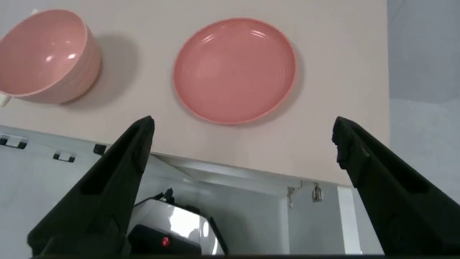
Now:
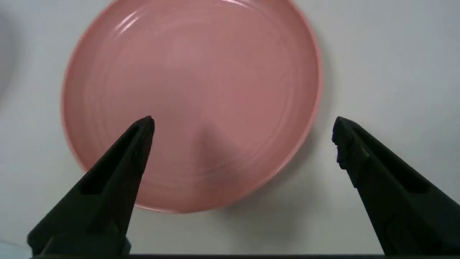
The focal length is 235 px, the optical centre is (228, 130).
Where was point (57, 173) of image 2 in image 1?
[168, 115]
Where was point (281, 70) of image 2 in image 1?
[279, 66]
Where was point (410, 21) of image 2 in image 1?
[340, 44]
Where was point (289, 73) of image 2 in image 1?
[282, 67]
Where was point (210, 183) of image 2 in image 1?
[247, 115]
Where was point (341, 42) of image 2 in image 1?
[308, 54]
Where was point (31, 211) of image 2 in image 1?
[157, 133]
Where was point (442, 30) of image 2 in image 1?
[353, 49]
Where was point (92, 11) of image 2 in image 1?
[179, 38]
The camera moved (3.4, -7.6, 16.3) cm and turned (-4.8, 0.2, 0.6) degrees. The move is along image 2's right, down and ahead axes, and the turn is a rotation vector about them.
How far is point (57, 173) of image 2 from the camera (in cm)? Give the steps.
Same point in image 1: (168, 115)
Lens distortion: small
Without the rotation = (168, 115) rotated by (4.8, -0.2, -0.6) degrees = (166, 96)
Shift in x = 166 − 57 = 109 px
Pixels from centre = 166 − 228 = -62 px
Depth = (focal length × move right − pixels from centre × move ahead) ÷ shift = (235 × 3.4 − (-62) × 16.3) ÷ 109 = (799 − (-1010.6)) ÷ 109 = 1809.6 ÷ 109 = 16.6 cm
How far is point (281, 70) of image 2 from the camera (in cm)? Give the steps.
Same point in image 1: (279, 66)
Lens distortion: small
Without the rotation = (279, 66) rotated by (4.8, -0.2, -0.6) degrees = (279, 44)
Shift in y = 44 − 70 = -26 px
Pixels from centre = 44 − 130 = -86 px
Depth = (focal length × move down − pixels from centre × move ahead) ÷ shift = (235 × (-7.6) − (-86) × 16.3) ÷ (-26) = (-1786 − (-1401.8)) ÷ (-26) = -384.2 ÷ (-26) = 14.8 cm
